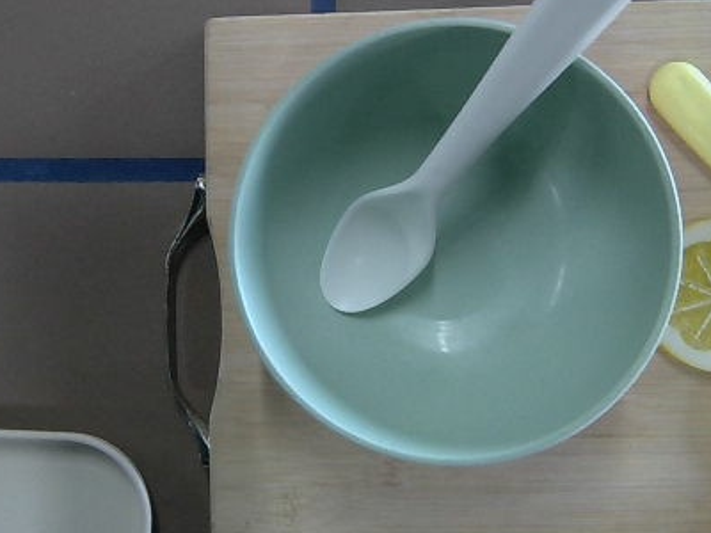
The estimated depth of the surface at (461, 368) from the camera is 29.3 cm.
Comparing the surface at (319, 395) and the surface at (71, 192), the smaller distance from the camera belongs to the surface at (319, 395).
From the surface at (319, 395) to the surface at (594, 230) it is 10.8 cm.
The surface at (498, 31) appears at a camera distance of 24.9 cm.
